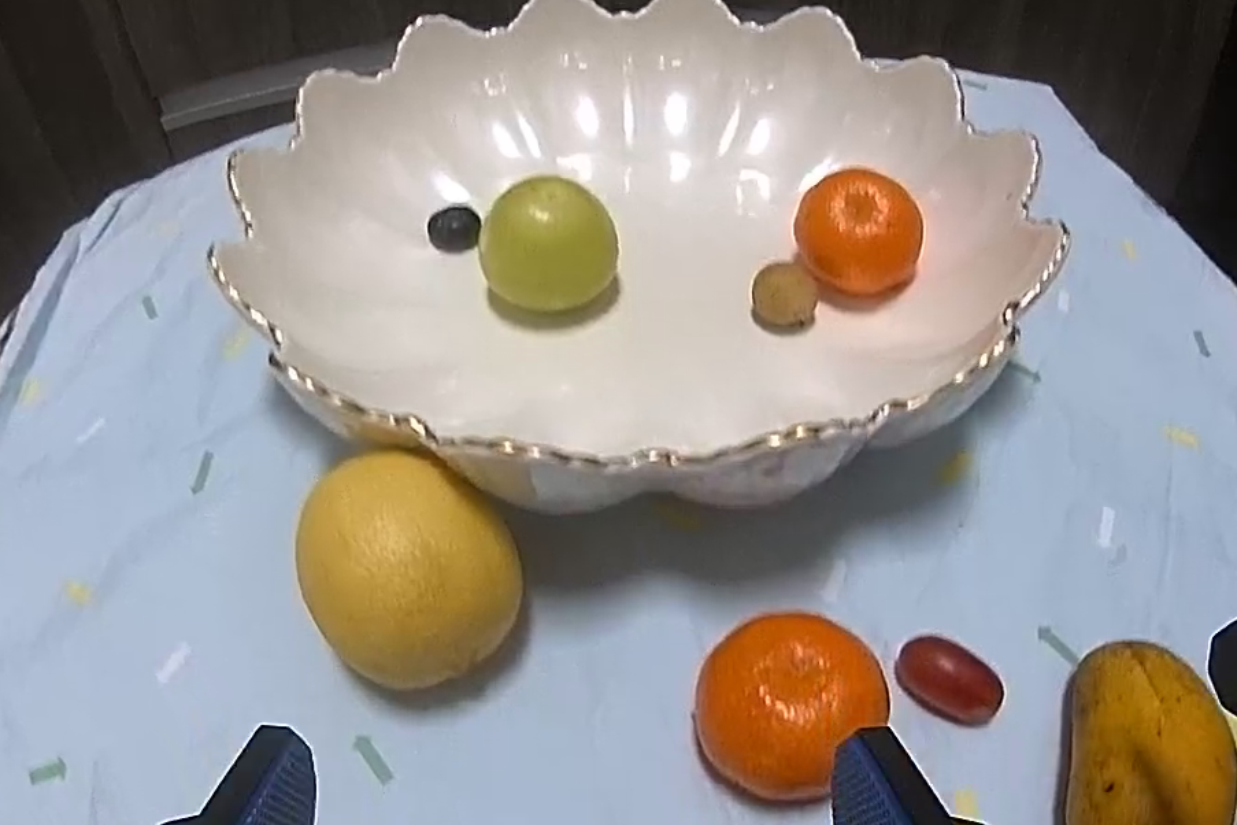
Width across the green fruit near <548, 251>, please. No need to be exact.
About 0.05m
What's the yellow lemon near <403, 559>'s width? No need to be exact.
About 0.05m
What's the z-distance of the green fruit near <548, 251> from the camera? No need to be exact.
About 0.27m
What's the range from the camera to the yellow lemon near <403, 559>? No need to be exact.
About 0.19m
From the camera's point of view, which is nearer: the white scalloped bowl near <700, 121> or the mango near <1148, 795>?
The mango
